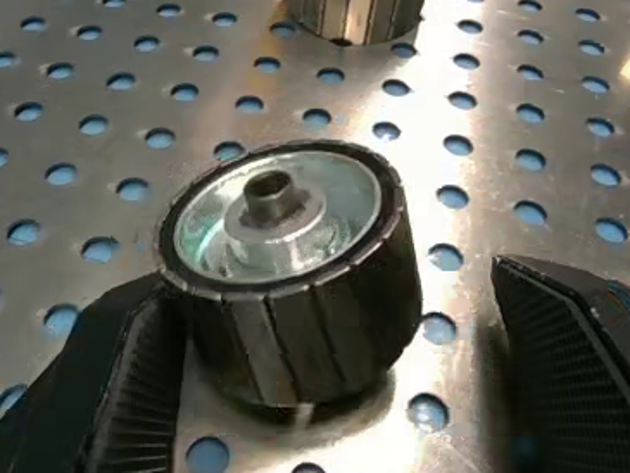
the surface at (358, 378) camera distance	0.10 meters
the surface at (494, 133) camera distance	0.15 meters
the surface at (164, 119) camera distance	0.15 meters
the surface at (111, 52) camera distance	0.16 meters
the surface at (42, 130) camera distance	0.14 meters
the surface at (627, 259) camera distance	0.13 meters
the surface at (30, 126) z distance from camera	0.14 meters
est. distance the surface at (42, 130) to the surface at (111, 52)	0.03 meters
